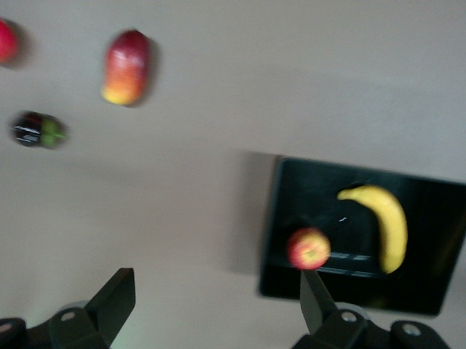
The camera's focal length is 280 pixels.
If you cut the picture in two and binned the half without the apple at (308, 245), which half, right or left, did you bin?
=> Left
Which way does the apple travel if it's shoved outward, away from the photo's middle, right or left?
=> Right
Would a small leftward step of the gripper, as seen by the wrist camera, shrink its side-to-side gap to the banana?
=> No
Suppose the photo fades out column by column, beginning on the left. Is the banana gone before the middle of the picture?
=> No
